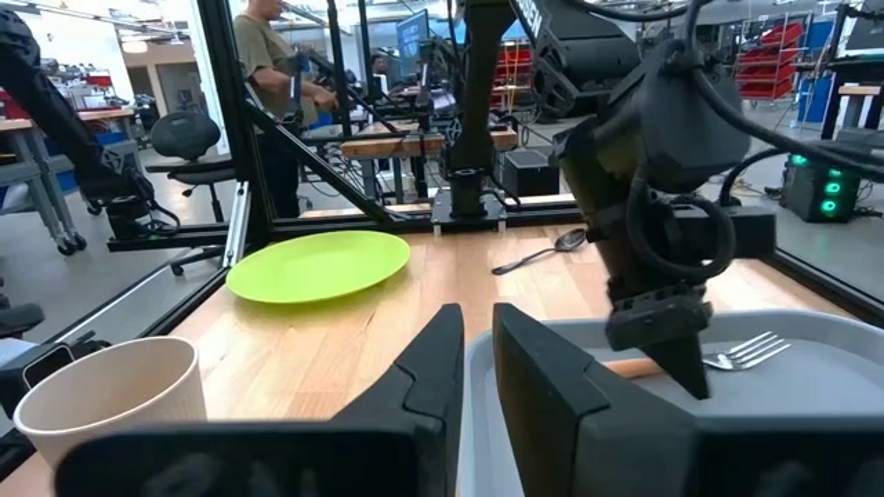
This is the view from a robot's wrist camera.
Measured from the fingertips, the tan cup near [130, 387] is 26.1 cm away.
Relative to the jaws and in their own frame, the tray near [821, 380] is 28.6 cm to the right, 16.3 cm down and 19.1 cm forward.
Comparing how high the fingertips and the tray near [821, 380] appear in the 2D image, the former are higher.
